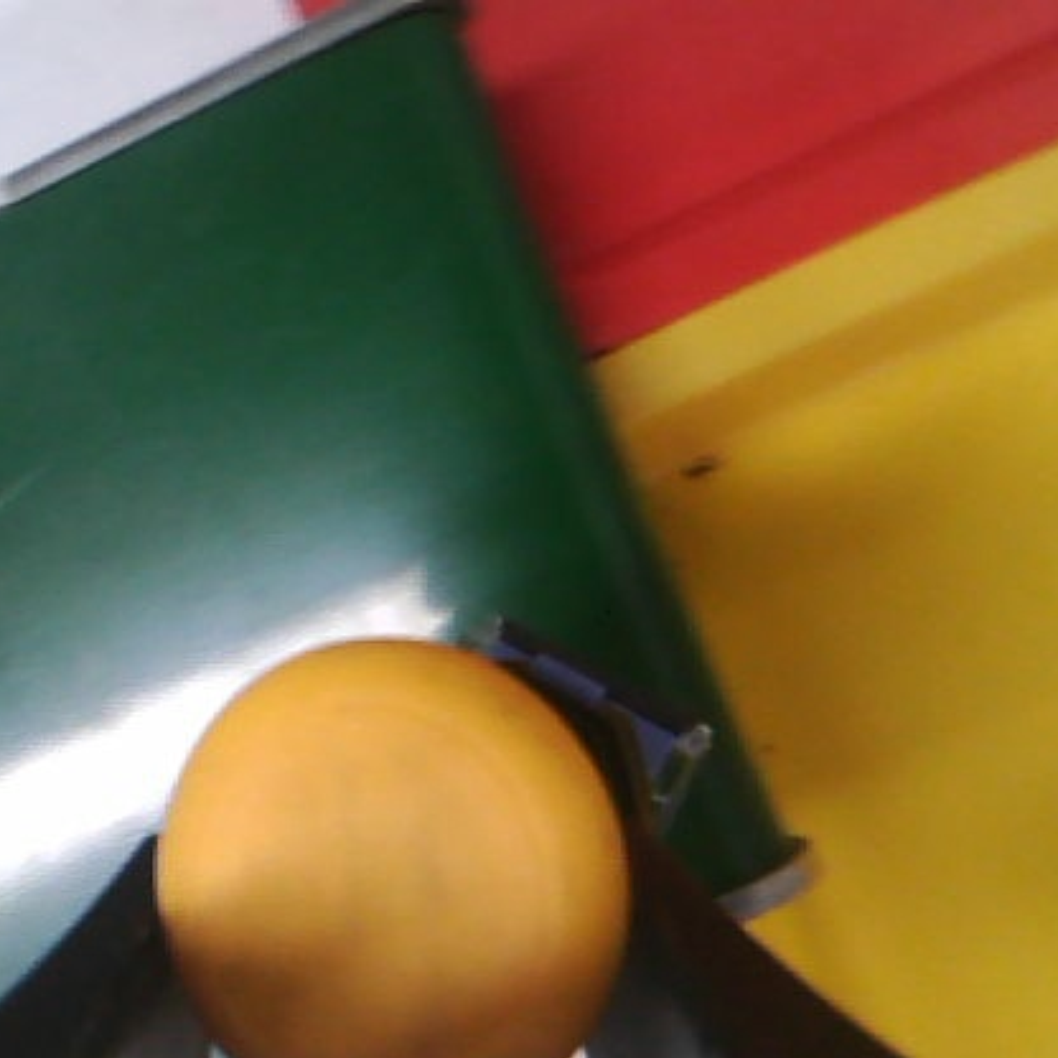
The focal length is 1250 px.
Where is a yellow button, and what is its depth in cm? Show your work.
Position in the image: (392, 881)
Edges: (188, 990), (604, 782)
Size in the image = √((604 - 188)² + (990 - 782)²) = 465 px
Physical size ≈ 3.6 cm
Distance from the camera = focal length · physical size / size in the image = 1250 · 3.6 / 465 = 9.7 cm
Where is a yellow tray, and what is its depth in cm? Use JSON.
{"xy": [947, 715], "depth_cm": 25.3}
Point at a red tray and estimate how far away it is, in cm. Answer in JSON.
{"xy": [769, 141], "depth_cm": 25.7}
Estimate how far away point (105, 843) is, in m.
0.205
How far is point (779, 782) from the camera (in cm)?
25.7
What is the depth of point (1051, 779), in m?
0.250
